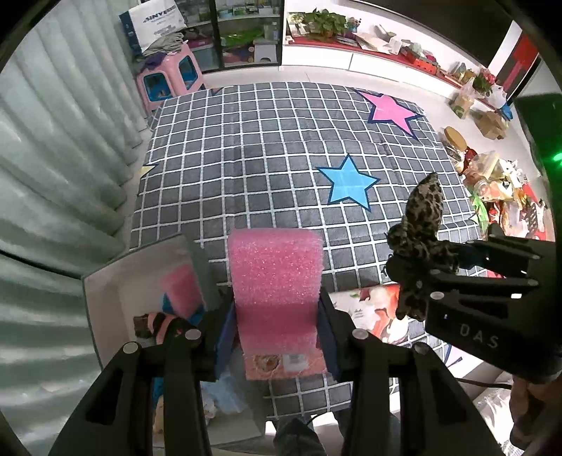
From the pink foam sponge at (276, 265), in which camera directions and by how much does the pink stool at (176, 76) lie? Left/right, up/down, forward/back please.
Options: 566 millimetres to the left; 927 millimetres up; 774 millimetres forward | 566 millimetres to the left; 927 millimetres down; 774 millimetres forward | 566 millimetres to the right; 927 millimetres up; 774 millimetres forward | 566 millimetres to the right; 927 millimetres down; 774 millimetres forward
566 millimetres to the left; 927 millimetres up; 774 millimetres forward
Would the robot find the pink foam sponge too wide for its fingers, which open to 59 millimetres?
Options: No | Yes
No
